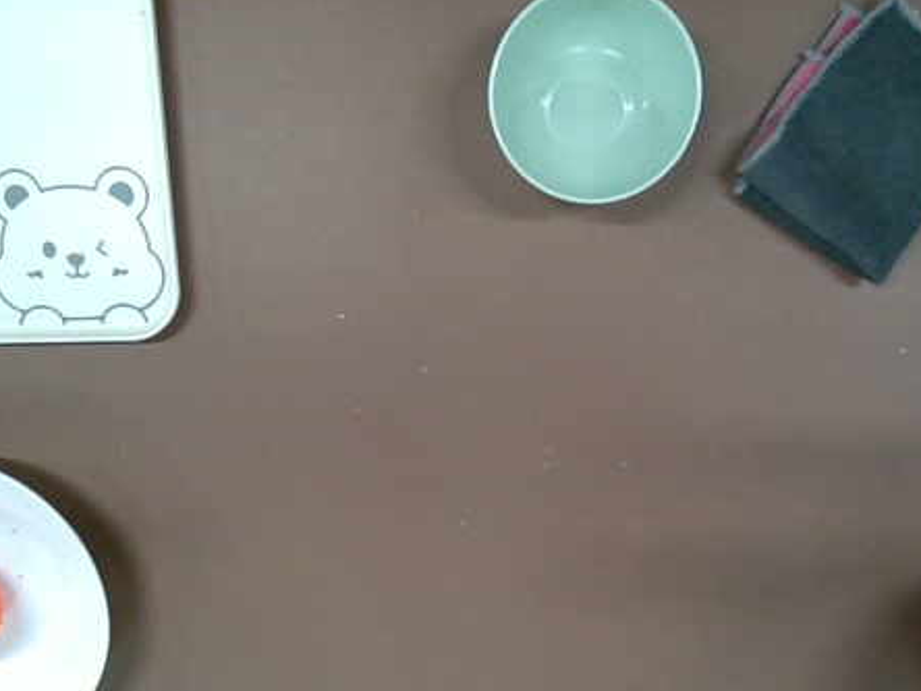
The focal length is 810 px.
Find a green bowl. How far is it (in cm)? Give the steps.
Location: (594, 94)
Edge pixels: (488, 91), (702, 91)
Apparent size = 702 − 488 = 214 px
True size ≈ 12.2 cm
Depth = focal length × true size / apparent size = 810 × 12.2 / 214 = 46.2 cm
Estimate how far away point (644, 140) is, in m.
0.486
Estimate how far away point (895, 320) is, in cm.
52.4
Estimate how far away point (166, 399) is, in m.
0.548
